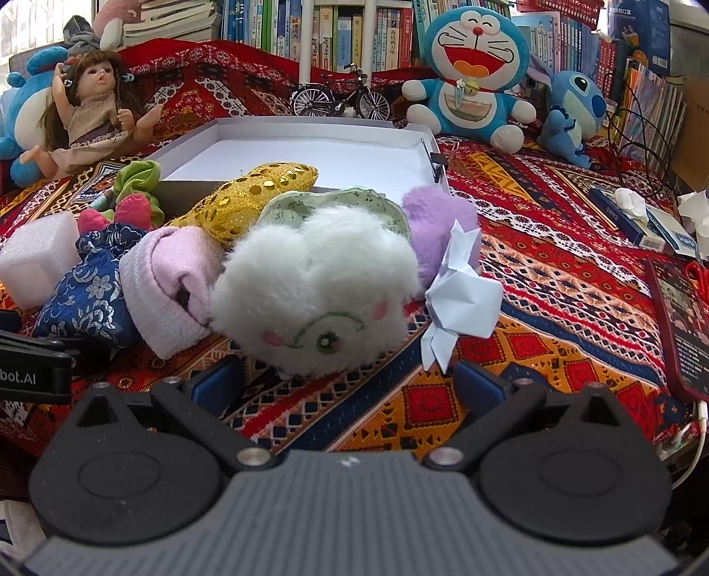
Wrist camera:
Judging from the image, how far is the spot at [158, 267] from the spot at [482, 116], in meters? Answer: Estimated: 0.510 m.
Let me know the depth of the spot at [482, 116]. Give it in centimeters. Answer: Depth: 45.2 cm.
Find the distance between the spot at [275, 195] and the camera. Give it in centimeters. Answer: Roughly 16.0 cm.
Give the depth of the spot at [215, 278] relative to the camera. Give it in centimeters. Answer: Its depth is about 14.5 cm.
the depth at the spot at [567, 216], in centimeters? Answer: Its depth is about 30.4 cm.
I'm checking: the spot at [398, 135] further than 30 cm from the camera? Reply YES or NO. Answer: YES
